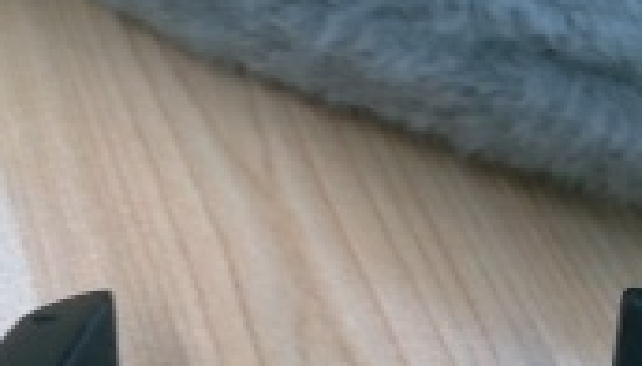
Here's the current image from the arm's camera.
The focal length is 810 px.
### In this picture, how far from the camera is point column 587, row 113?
Approximately 4.2 in.

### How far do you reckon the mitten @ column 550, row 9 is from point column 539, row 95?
Best guess: 0.4 in.

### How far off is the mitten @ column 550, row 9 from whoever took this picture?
Depth: 4.0 in.

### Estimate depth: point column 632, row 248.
Maybe 4.8 in.

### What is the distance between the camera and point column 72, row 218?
That's 4.9 in.

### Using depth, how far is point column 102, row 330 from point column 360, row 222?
My estimate is 2.0 in.

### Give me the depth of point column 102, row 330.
3.3 in, roughly.

